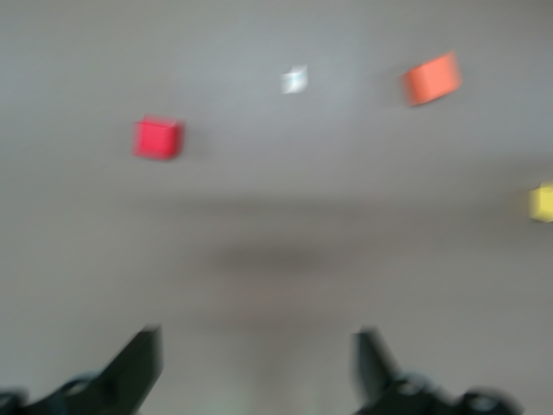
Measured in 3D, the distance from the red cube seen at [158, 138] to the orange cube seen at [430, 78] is forty centimetres.
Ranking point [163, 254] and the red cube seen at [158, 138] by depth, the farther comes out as point [163, 254].
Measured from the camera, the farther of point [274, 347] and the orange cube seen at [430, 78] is point [274, 347].
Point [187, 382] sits sixty-four centimetres from the camera.
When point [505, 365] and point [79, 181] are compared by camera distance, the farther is point [505, 365].
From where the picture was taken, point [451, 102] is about fifty-two centimetres away.
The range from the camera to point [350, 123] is fifty-two centimetres.
